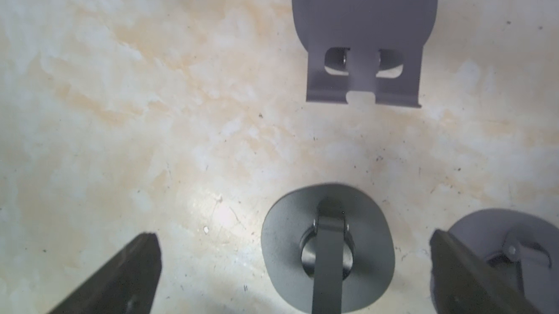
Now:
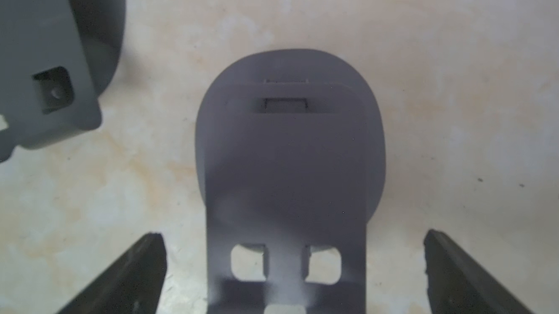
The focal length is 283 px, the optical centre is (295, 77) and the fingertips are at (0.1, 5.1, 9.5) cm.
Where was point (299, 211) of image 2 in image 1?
[375, 24]
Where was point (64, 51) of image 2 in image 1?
out of view
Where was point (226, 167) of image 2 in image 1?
out of view
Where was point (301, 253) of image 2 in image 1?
[374, 54]
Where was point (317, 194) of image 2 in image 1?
[389, 11]
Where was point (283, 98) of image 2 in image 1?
out of view
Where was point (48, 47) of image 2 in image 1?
out of view
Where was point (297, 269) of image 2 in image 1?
[370, 66]
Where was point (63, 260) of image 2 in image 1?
[194, 71]
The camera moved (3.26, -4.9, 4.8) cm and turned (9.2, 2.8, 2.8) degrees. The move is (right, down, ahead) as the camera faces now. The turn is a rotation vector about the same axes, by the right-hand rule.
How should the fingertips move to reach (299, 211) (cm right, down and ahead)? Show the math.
In image 1: (375, 24)
Lens distortion: small, but non-square pixels can throw off triangulation
Estimated depth ≈ 10.3 cm
Right of the camera ≈ 0.1 cm
Down from the camera ≈ 4.5 cm
From the fingertips = (right, down, depth) − fingertips = (0.1, 4.5, 10.3) − (0.1, 5.1, 9.5) = (0.0, -0.6, 0.8) cm
Between the fingers? maybe
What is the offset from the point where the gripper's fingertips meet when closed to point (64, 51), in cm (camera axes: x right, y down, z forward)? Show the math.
In image 1: out of view, so can't triangulate
Estimated depth ≈ 11.2 cm
Right of the camera = (x − centre x) × depth / focal length = (64 − 295) × 11.2 / 283 = -9.1 cm
Down from the camera = (y − centre y) × depth / focal length = (51 − 77) × 11.2 / 283 = -1.0 cm
From the fingertips = (right, down, depth) − fingertips = (-9.1, -1.0, 11.2) − (0.1, 5.1, 9.5) = (-9.2, -6.1, 1.7) cm
Between the fingers? no
